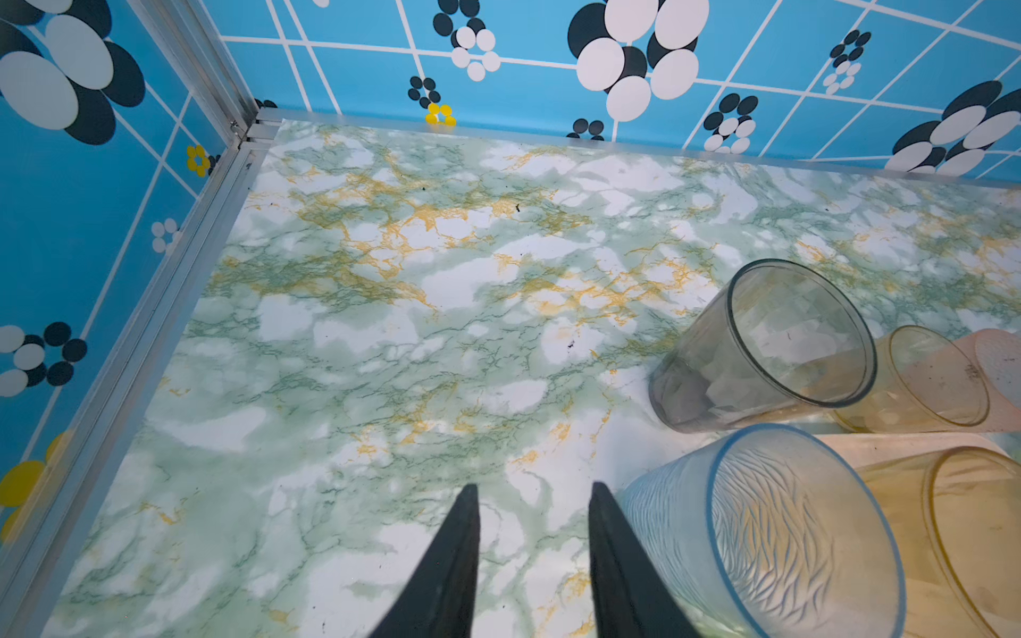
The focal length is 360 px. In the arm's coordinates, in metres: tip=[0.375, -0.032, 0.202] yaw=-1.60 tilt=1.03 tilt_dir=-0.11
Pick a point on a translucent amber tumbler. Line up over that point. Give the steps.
Translucent amber tumbler: at (948, 563)
Where the gripper would land: (494, 522)
Gap right in the picture: about 0.178 m
Gap up in the picture: about -0.019 m
Picture right, in the arm's axes = (cos(yaw), sin(yaw)) = (cos(-1.60), sin(-1.60)) = (-0.029, -1.000)
Picture up, in the arm's axes = (-sin(yaw), cos(yaw)) = (1.000, -0.029)
Move = gap right * picture right + gap up * picture up = 0.178 * (-0.029, -1.000) + (-0.019) * (1.000, -0.029) = (-0.024, -0.177) m
Target = tip + move = (0.375, -0.032) + (-0.024, -0.177) = (0.351, -0.209) m
Length of the move = sqrt((-0.024)^2 + (-0.177)^2) = 0.179 m
Already lined up (within 0.02 m)? 0.179 >= 0.02, so no
